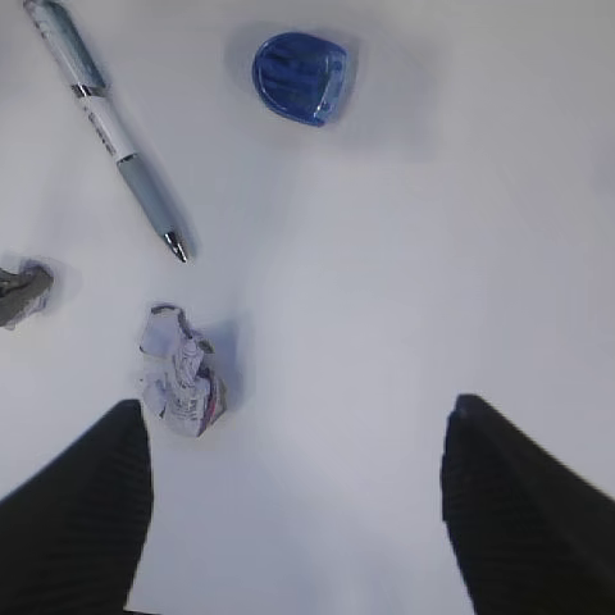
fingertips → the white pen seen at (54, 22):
24.8cm
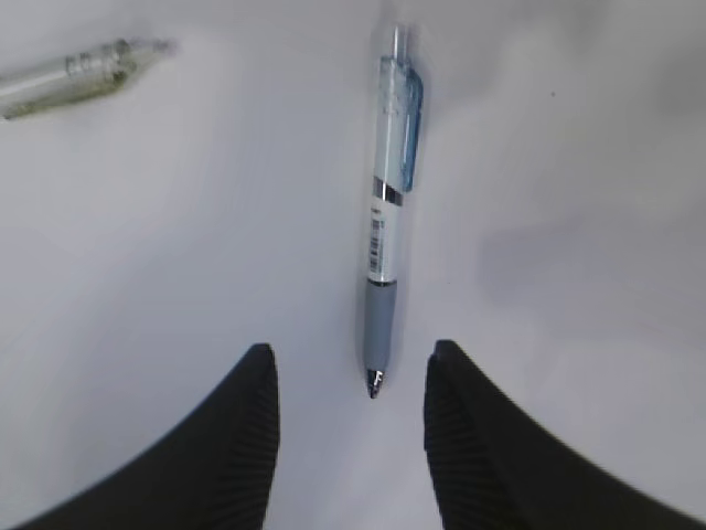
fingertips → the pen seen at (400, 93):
10.5cm
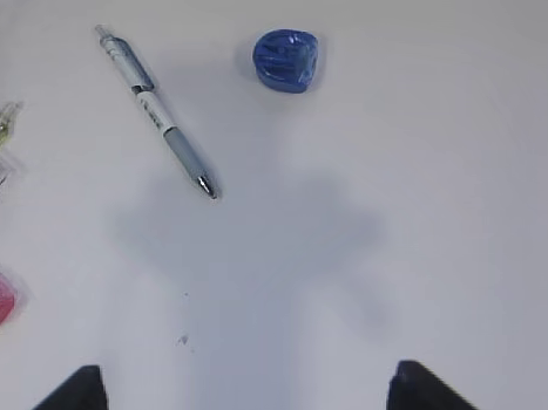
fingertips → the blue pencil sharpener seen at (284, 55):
30.0cm
